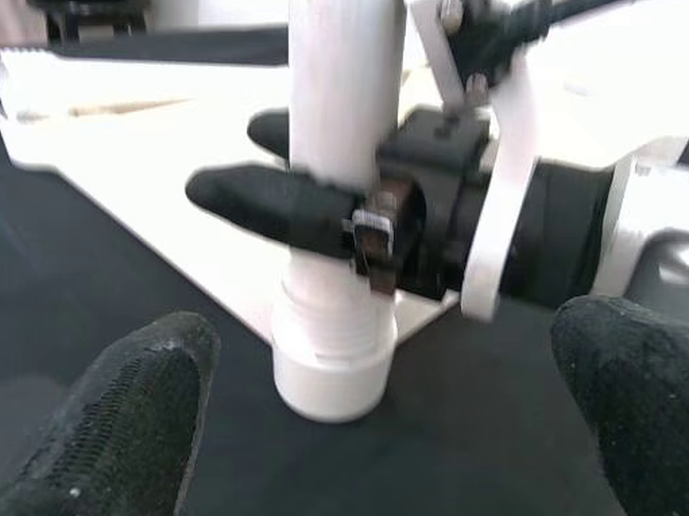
Under 400 mm from the camera, the surface at 682,222? Yes
Under 200 mm from the camera, the surface at 23,221? No
Under 300 mm from the camera, the surface at 494,108? Yes
Under 500 mm from the camera, the surface at 14,248? Yes
Under 30 mm from the camera, the surface at 180,355? No
Under 400 mm from the camera, the surface at 300,100? Yes
Find the distance between the surface at 317,482 and the camera. Tell me briefly. Roughly 239 mm.
What's the spatial distance between the surface at 14,248 and the surface at 682,222? Tell me briefly. approx 388 mm
